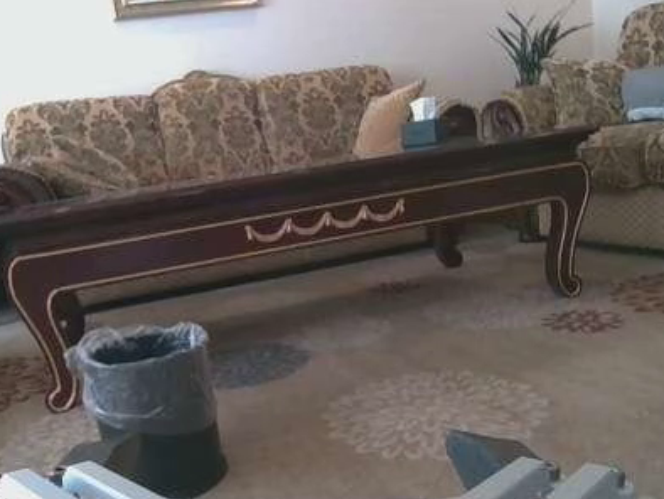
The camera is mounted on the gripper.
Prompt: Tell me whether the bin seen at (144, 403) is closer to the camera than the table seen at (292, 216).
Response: yes

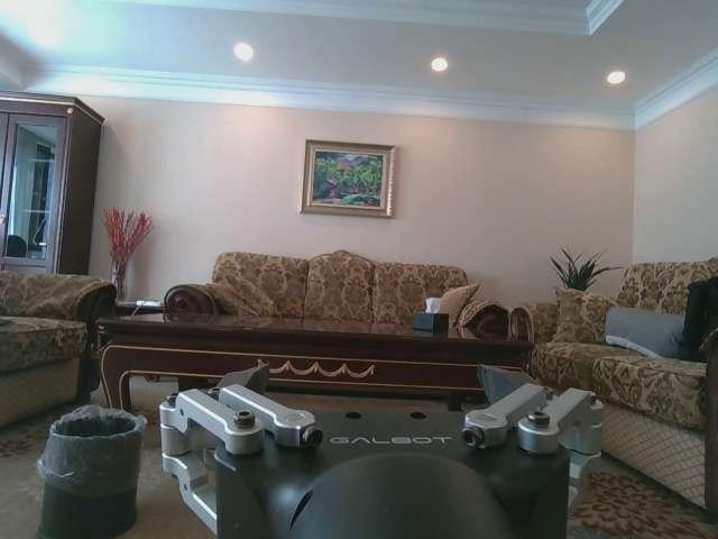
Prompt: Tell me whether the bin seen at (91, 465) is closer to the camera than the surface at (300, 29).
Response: yes

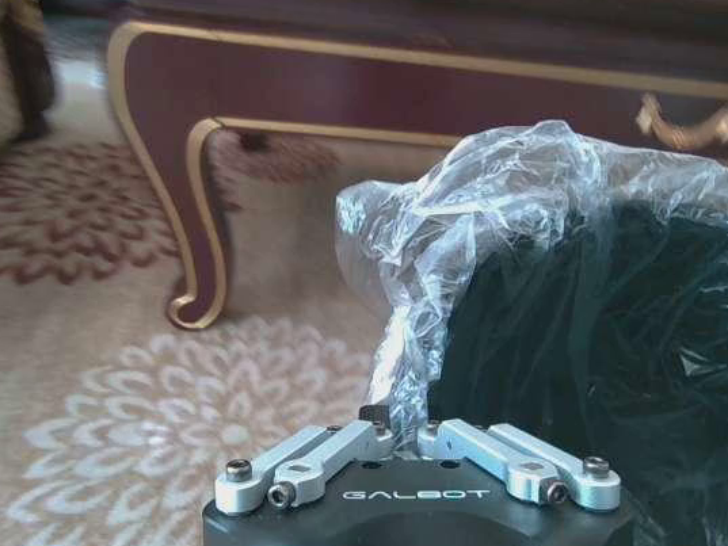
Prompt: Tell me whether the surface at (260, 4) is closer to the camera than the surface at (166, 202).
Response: yes

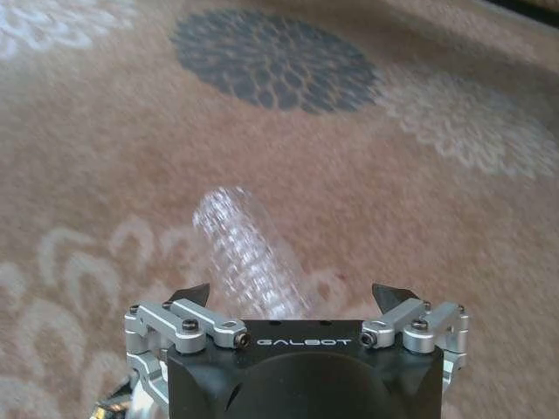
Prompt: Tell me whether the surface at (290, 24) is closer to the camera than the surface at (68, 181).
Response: no

